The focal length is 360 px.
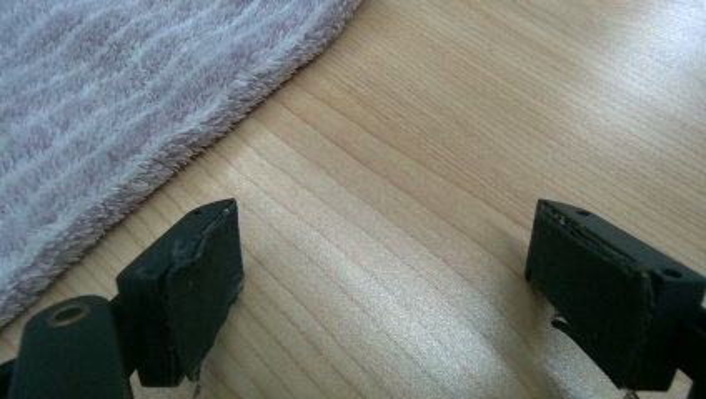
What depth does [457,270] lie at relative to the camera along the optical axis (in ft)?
0.343

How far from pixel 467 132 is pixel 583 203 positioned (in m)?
0.044

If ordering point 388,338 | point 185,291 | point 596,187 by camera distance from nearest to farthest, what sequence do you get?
point 185,291 < point 388,338 < point 596,187

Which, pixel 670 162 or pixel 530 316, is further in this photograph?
pixel 670 162

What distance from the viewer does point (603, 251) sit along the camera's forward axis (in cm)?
6.6

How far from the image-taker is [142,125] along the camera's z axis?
12.2 cm

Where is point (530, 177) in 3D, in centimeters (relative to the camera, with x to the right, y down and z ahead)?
(5.9, -0.7, 11.9)

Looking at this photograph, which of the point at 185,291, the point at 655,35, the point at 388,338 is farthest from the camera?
the point at 655,35

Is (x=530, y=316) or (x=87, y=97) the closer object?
(x=530, y=316)

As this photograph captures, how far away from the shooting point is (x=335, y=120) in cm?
13.0

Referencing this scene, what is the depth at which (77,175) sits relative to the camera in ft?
0.377

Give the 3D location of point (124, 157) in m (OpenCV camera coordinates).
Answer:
(-0.075, -0.014, 0.118)

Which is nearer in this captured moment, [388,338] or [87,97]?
[388,338]

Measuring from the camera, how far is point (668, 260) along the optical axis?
61 mm

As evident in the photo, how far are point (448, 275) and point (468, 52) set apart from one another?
0.309 ft

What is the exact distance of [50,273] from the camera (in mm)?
105

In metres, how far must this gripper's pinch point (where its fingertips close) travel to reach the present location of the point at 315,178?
0.026

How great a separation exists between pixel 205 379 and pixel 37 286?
0.058 meters

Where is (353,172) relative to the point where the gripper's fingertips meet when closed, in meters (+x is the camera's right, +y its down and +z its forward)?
(-0.008, -0.016, 0.008)

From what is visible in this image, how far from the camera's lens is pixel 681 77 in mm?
139

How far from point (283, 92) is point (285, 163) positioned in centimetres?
3.3

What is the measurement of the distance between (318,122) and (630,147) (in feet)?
0.356

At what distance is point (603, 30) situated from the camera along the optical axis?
152 millimetres

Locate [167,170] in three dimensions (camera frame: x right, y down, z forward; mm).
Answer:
(-61, -10, 119)

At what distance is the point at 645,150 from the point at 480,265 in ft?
0.246

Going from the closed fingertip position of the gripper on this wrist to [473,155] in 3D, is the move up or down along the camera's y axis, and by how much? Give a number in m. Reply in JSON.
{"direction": "up", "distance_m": 0.021}

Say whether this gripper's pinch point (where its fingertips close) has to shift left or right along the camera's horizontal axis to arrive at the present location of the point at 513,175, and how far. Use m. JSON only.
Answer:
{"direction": "right", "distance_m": 0.044}
